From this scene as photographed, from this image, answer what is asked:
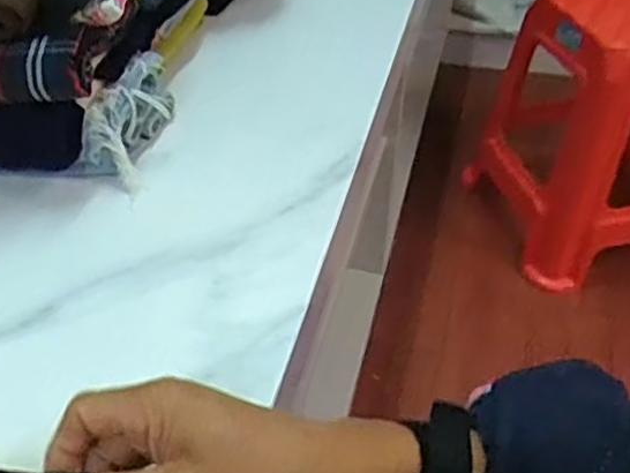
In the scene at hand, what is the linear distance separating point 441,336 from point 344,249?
33.8 centimetres

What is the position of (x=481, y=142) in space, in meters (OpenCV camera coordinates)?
(0.365, -0.209, 1.792)

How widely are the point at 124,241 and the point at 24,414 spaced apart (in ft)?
0.618

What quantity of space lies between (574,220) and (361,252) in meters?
0.406

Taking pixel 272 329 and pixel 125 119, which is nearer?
pixel 272 329

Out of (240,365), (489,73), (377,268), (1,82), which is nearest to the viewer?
(240,365)

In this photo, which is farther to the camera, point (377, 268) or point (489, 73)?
point (489, 73)

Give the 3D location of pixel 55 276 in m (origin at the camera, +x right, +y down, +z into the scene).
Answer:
(-0.208, 0.032, 0.606)

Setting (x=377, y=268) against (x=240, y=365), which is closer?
(x=240, y=365)

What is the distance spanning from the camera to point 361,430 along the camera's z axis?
0.379 m

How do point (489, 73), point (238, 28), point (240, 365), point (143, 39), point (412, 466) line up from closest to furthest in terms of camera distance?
point (412, 466) < point (240, 365) < point (143, 39) < point (238, 28) < point (489, 73)

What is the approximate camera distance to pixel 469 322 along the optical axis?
1.728 meters

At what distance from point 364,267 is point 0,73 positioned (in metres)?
1.009

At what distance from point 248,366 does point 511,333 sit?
1284 mm

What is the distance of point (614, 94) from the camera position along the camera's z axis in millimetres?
1489

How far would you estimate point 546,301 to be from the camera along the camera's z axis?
70.40 inches

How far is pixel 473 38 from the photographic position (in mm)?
2309

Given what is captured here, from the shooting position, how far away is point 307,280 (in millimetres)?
588

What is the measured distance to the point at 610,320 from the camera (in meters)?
1.746

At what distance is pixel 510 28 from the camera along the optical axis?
7.786 ft

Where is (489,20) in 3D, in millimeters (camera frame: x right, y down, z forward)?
(491, -617, 2302)

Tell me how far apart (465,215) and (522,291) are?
0.655ft

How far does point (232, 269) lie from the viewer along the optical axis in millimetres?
597
